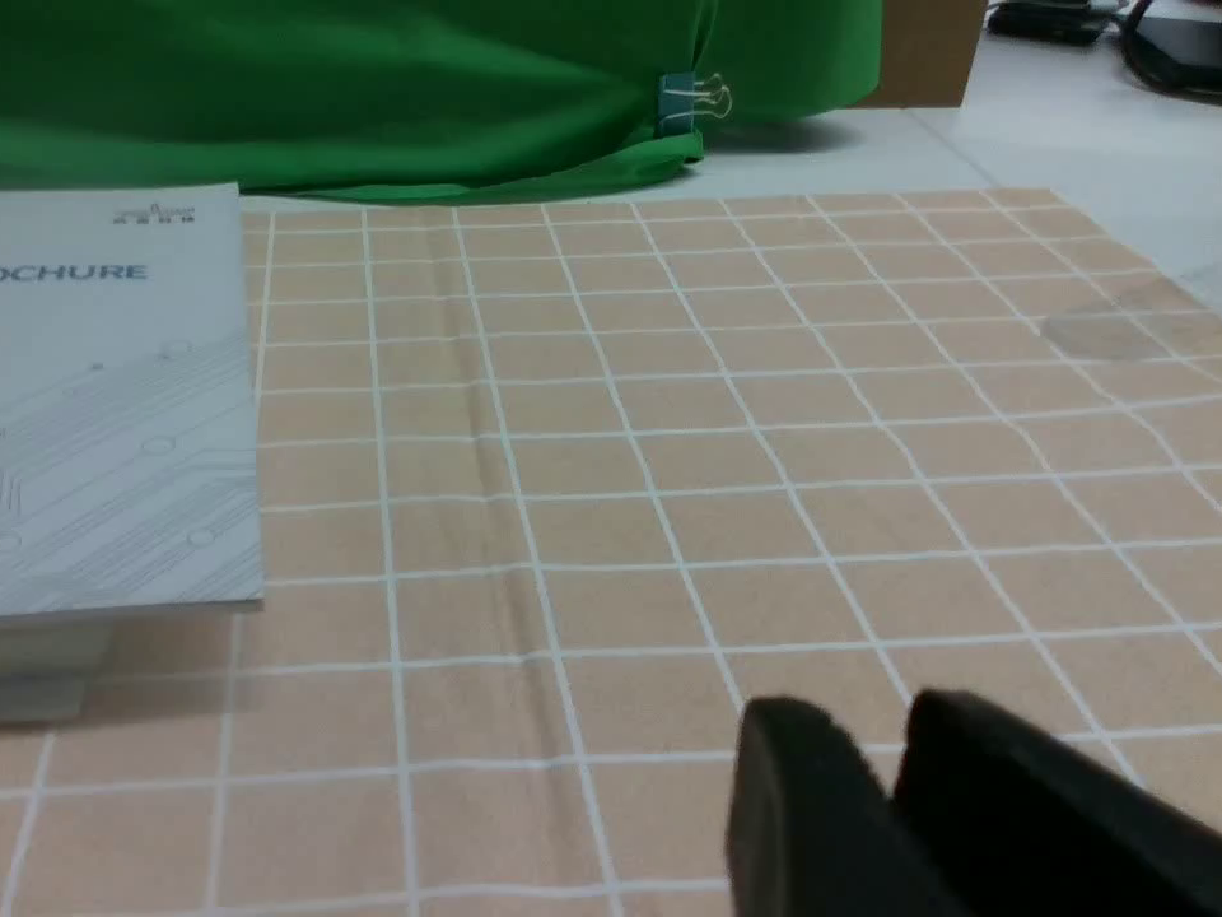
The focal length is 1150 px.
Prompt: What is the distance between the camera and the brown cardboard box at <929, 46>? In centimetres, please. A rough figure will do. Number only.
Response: 62

